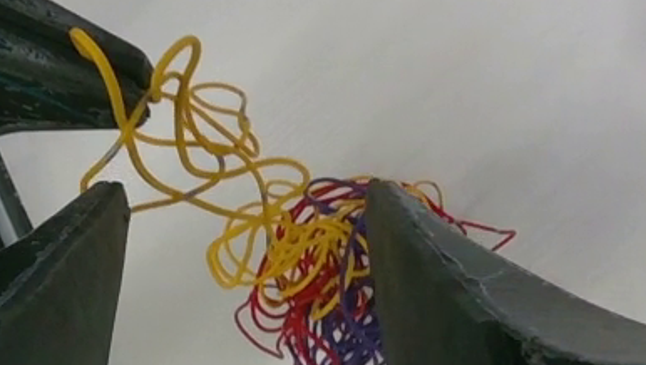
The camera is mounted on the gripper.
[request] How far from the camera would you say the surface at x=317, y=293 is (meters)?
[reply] 0.336 metres
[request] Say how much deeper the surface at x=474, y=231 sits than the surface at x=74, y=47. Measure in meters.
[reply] 0.210 metres
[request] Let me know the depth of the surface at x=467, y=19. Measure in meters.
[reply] 0.373 metres
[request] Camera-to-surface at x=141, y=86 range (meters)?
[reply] 0.136 metres
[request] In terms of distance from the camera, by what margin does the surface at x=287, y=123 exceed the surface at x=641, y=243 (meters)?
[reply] 0.077 metres
